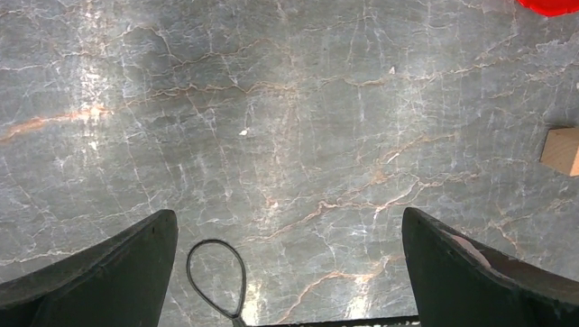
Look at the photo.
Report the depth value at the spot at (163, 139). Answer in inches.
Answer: The spot at (163, 139) sits about 9.3 inches away.
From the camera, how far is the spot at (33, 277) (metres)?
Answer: The depth is 0.084 metres.
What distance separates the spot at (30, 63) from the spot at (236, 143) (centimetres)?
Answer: Approximately 11.9 centimetres.
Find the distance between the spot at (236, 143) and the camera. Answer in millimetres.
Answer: The spot at (236, 143) sits about 250 millimetres away.
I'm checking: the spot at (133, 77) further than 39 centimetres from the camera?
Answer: No.
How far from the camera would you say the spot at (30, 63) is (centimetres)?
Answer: 20.4 centimetres from the camera.
